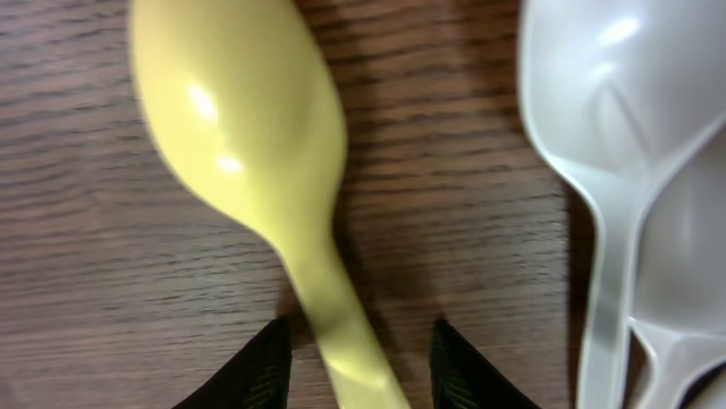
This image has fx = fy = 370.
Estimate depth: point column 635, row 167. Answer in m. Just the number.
0.070
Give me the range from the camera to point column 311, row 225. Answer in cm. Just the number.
7.6
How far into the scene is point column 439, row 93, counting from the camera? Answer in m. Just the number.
0.070
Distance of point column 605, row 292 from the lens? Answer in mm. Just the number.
86
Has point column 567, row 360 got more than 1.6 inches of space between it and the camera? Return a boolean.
true
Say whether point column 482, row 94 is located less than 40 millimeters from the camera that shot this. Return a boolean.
false
